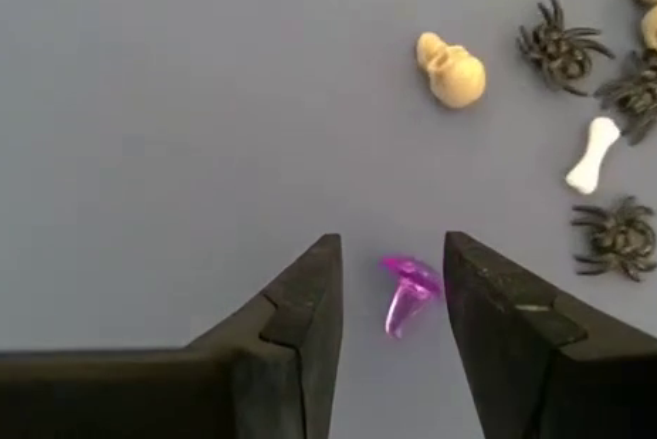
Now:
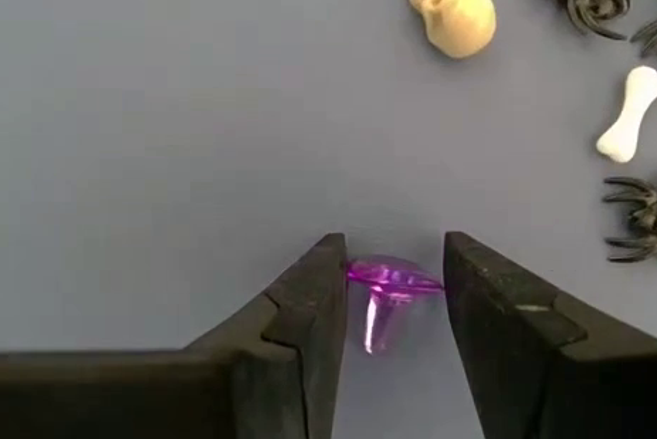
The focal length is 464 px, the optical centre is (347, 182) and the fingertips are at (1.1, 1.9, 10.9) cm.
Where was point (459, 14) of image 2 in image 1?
[457, 74]
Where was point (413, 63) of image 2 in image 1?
[418, 111]
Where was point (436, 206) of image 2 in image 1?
[429, 225]
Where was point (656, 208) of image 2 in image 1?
[614, 231]
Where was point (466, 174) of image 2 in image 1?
[459, 200]
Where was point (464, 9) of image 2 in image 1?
[461, 70]
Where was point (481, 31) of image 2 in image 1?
[474, 87]
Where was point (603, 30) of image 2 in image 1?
[571, 87]
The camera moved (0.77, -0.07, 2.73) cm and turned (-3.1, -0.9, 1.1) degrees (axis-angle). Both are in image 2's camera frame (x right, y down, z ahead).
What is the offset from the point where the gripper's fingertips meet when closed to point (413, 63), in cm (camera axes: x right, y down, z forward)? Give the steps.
In image 1: (418, 111)
Lens distortion: small
With the camera's turn undone = (418, 111) rotated by (3.1, 0.9, -1.1) degrees = (425, 83)
Disparity in y = 83 - 63 = 20 px
Pixels from centre = 83 - 182 = -99 px
Depth = (focal length · move down - pixels from centre · move ahead) / disparity = (464 · (-0.07) - (-99) · 2.73) / 20 = (-32.48 - (-270.27)) / 20 = 237.79 / 20 = 11.9 cm
Right of the camera = (x - centre x) · depth / focal length = (413 - 347) · 11.9 / 464 = 1.7 cm
Down from the camera = (y - centre y) · depth / focal length = (63 - 182) · 11.9 / 464 = -3.1 cm
From the fingertips = (right, down, depth) - fingertips = (1.7, -3.1, 11.9) - (1.1, 1.9, 10.9) = (0.6, -5.0, 1.0) cm
Between the fingers? no
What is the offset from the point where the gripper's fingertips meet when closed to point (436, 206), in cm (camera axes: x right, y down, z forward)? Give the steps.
In image 1: (429, 225)
Lens distortion: small
With the camera's turn undone = (429, 225) rotated by (3.1, 0.9, -1.1) degrees = (437, 198)
Disparity in y = 198 - 206 = -8 px, too small to triangulate
Depth ≈ 11.3 cm
Right of the camera = (x - centre x) · depth / focal length = (436 - 347) · 11.3 / 464 = 2.2 cm
Down from the camera = (y - centre y) · depth / focal length = (206 - 182) · 11.3 / 464 = 0.6 cm
From the fingertips = (right, down, depth) - fingertips = (2.2, 0.6, 11.3) - (1.1, 1.9, 10.9) = (1.1, -1.3, 0.4) cm
Between the fingers? maybe
